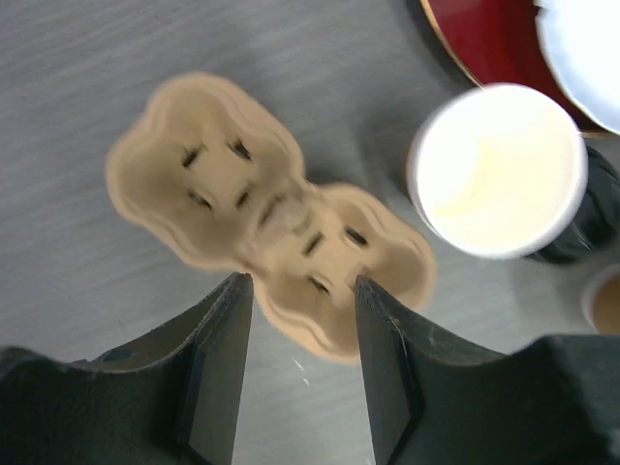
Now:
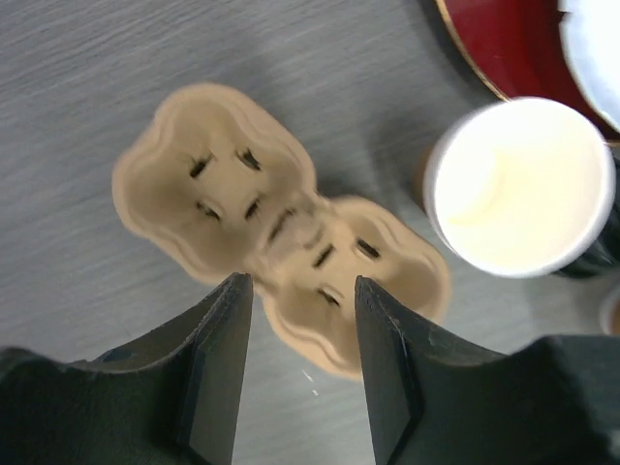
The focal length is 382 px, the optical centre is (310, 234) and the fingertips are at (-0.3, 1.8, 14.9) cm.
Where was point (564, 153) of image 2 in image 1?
[539, 138]
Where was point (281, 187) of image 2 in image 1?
[271, 175]
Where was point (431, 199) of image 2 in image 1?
[414, 182]
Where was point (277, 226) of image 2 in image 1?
[267, 211]
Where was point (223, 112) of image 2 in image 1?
[215, 103]
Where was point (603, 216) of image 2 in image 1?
[576, 199]
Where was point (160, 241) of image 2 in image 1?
[153, 227]
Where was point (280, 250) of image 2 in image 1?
[270, 234]
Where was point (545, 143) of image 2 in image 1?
[522, 129]
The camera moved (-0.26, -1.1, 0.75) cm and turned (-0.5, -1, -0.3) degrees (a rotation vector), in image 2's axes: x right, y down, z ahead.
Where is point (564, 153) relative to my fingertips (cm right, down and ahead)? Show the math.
In image 1: (539, 138)
Lens distortion: small
Corrected for the turn = (539, 138) rotated by (0.5, 1, 0.3) degrees = (549, 135)
Shift in y = 135 - 153 = -18 px
Pixels from centre = 135 - 234 = -99 px
Depth = (focal length * move down - pixels from centre * move ahead) / shift = (382 * (-1.1) - (-99) * 0.75) / (-18) = (-420.2 - (-74.25)) / (-18) = -345.95 / (-18) = 19.2 cm
Right of the camera = (x - centre x) * depth / focal length = (564 - 310) * 19.2 / 382 = 12.8 cm
Down from the camera = (y - centre y) * depth / focal length = (153 - 234) * 19.2 / 382 = -4.1 cm
Offset = (right, down, depth) - fingertips = (12.8, -4.1, 19.2) - (-0.3, 1.8, 14.9) = (13.1, -5.9, 4.3) cm
Is that point where the fingertips would close? no
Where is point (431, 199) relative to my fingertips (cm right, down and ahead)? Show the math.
In image 1: (414, 182)
Lens distortion: small
Corrected for the turn = (414, 182) rotated by (0.5, 1, 0.3) degrees = (422, 179)
Shift in y = 179 - 199 = -20 px
Pixels from centre = 179 - 234 = -55 px
Depth = (focal length * move down - pixels from centre * move ahead) / shift = (382 * (-1.1) - (-55) * 0.75) / (-20) = (-420.2 - (-41.25)) / (-20) = -378.95 / (-20) = 18.9 cm
Right of the camera = (x - centre x) * depth / focal length = (431 - 310) * 18.9 / 382 = 6.0 cm
Down from the camera = (y - centre y) * depth / focal length = (199 - 234) * 18.9 / 382 = -1.7 cm
Offset = (right, down, depth) - fingertips = (6.0, -1.7, 18.9) - (-0.3, 1.8, 14.9) = (6.3, -3.5, 4.0) cm
Is that point where the fingertips would close? no
